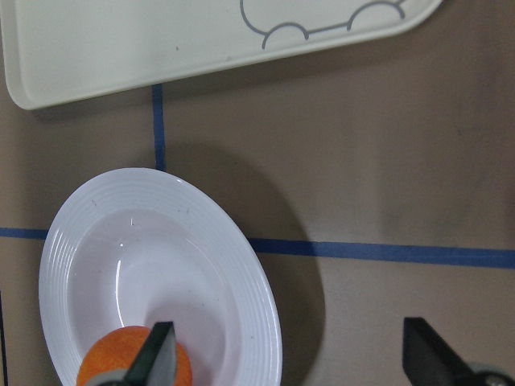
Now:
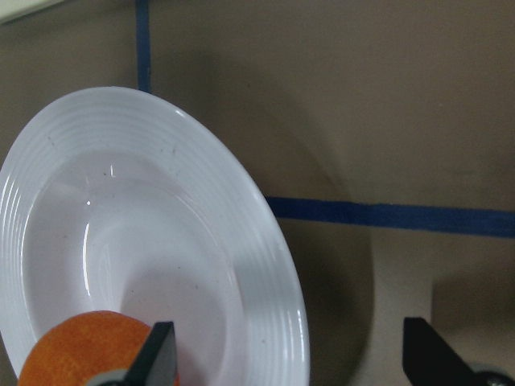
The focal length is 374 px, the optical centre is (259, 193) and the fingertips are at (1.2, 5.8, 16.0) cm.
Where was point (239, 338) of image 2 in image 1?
[235, 338]
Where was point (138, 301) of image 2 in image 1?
[158, 318]
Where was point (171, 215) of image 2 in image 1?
[183, 253]
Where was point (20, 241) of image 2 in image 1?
[66, 276]
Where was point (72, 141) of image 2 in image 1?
[110, 203]
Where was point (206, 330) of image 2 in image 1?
[211, 336]
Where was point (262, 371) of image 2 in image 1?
[252, 358]
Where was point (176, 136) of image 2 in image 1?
[188, 202]
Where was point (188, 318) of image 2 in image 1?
[197, 328]
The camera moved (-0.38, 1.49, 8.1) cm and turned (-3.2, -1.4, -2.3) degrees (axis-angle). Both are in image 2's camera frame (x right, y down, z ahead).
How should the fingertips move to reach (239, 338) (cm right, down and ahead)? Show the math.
Match in image 1: (235, 338)
Lens distortion: small
Without the rotation = (235, 338) rotated by (3.2, 1.4, 2.3) degrees = (239, 313)
Parallax in y = 313 - 338 = -25 px
Pixels from centre = 313 - 193 = 120 px
Depth = (focal length * move down - pixels from centre * move ahead) / parallax = (374 * 1.49 - 120 * 8.1) / (-25) = (557.26 - 972) / (-25) = -414.74 / (-25) = 16.6 cm
Right of the camera = (x - centre x) * depth / focal length = (239 - 259) * 16.6 / 374 = -0.9 cm
Down from the camera = (y - centre y) * depth / focal length = (338 - 193) * 16.6 / 374 = 6.4 cm
From the fingertips = (right, down, depth) - fingertips = (-0.9, 6.4, 16.6) - (1.2, 5.8, 16.0) = (-2.1, 0.6, 0.6) cm
Would the fingertips close on that exact spot? maybe
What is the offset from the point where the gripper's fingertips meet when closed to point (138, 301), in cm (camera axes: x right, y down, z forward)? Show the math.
Match in image 1: (158, 318)
Lens distortion: small
Without the rotation = (158, 318) rotated by (3.2, 1.4, 2.3) degrees = (165, 291)
Parallax in x = 165 - 138 = 27 px
Pixels from centre = 165 - 259 = -94 px
Depth = (focal length * move right - pixels from centre * move ahead) / parallax = (374 * (-0.38) - (-94) * 8.1) / 27 = (-142.12 - (-761.4)) / 27 = 619.28 / 27 = 22.9 cm
Right of the camera = (x - centre x) * depth / focal length = (138 - 259) * 22.9 / 374 = -7.4 cm
Down from the camera = (y - centre y) * depth / focal length = (301 - 193) * 22.9 / 374 = 6.6 cm
From the fingertips = (right, down, depth) - fingertips = (-7.4, 6.6, 22.9) - (1.2, 5.8, 16.0) = (-8.6, 0.8, 6.9) cm
Would the fingertips close on that exact spot? no
